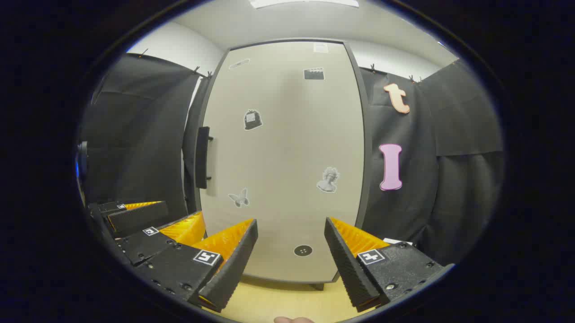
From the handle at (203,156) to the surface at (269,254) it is 28.7 cm.
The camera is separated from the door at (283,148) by 26.3 cm.
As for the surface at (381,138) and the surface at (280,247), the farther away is the surface at (381,138).
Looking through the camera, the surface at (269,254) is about 27.1 cm away.
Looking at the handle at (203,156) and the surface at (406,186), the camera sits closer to the handle at (203,156).
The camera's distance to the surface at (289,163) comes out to 26.2 cm.
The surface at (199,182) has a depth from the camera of 26.9 cm.
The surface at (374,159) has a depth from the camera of 81.5 cm.
